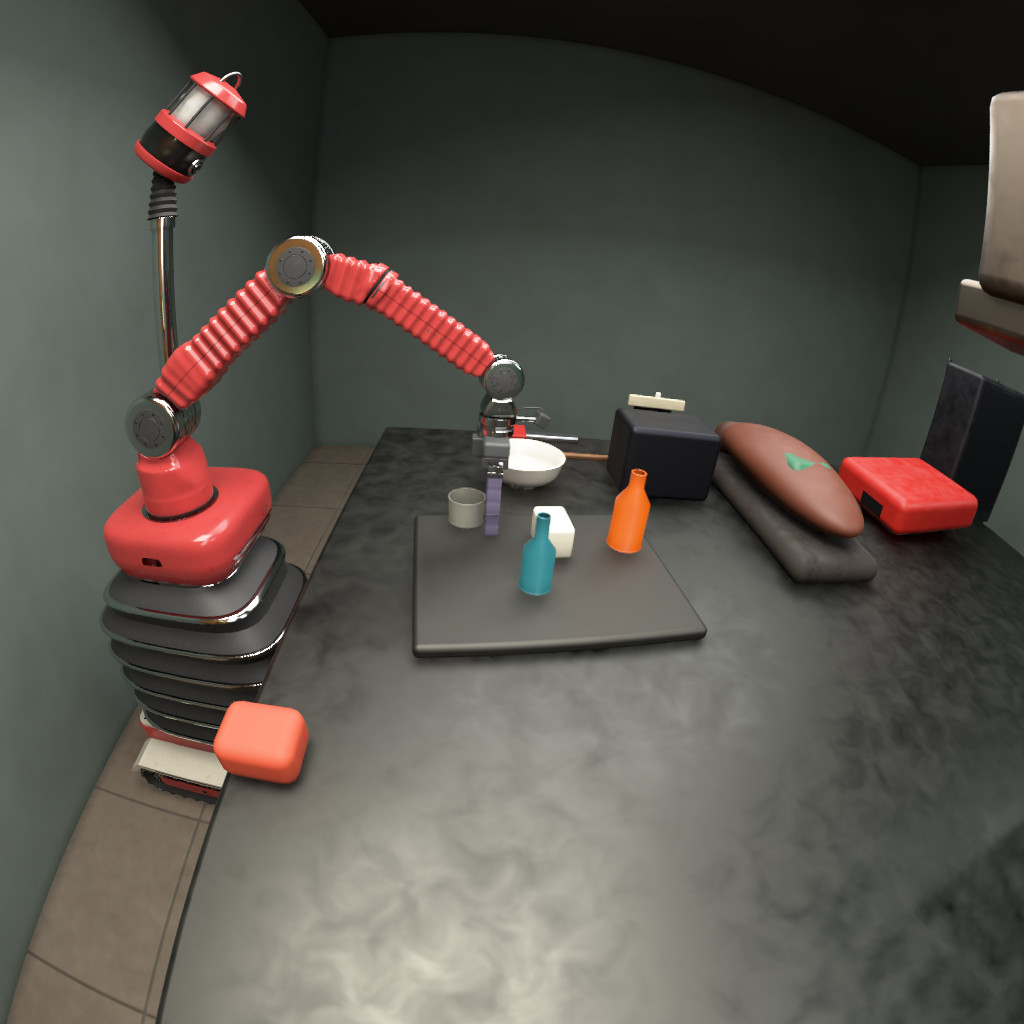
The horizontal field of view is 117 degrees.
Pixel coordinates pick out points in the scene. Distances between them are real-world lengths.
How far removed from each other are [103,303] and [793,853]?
191.0 centimetres

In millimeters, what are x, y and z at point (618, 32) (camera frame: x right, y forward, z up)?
(610, 1877, 2745)

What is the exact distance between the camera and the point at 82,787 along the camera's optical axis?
2.996ft

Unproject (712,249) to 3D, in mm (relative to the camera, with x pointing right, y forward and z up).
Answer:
(1314, 2786, 1720)

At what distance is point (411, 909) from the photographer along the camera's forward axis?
36.5 centimetres

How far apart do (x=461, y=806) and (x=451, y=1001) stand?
0.221 metres

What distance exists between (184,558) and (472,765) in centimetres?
65.4

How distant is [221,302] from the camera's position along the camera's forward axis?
1.745 m

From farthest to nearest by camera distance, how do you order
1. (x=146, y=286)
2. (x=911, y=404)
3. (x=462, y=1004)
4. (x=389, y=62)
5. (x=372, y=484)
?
(x=911, y=404)
(x=389, y=62)
(x=146, y=286)
(x=372, y=484)
(x=462, y=1004)

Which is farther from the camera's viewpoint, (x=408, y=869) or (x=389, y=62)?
(x=389, y=62)

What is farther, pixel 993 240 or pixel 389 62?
pixel 389 62

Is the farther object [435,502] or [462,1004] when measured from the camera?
[435,502]

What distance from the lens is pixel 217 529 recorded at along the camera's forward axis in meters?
0.822

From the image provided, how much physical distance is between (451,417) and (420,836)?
3.032 meters

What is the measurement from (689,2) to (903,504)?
2471 millimetres

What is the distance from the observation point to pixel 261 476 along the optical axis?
1024 mm

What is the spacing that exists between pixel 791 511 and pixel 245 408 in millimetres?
2279

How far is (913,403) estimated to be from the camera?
2.918 metres

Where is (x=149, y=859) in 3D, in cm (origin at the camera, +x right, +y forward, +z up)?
(-96.3, 84.9, -92.3)

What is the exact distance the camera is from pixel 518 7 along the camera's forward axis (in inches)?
67.05

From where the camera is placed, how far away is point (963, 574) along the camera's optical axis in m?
0.977

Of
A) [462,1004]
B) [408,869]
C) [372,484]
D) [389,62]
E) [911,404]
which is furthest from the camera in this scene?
[911,404]

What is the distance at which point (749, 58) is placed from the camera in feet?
5.947
